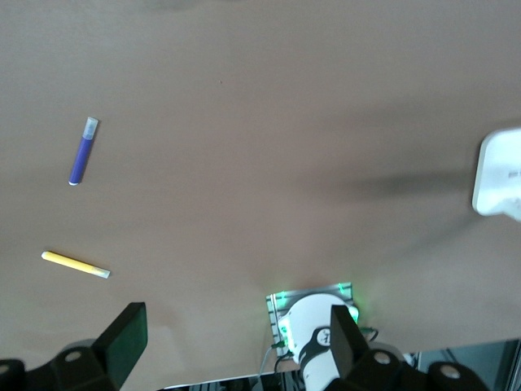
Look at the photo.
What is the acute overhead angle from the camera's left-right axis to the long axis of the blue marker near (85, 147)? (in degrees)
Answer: About 62 degrees.
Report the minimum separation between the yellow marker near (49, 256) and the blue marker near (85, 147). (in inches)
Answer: About 6.6 inches.
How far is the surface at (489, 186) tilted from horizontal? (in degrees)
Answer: About 1 degree.
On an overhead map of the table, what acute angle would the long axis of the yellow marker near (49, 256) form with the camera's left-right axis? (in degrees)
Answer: About 26 degrees.
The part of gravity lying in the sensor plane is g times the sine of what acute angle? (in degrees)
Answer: About 25 degrees.
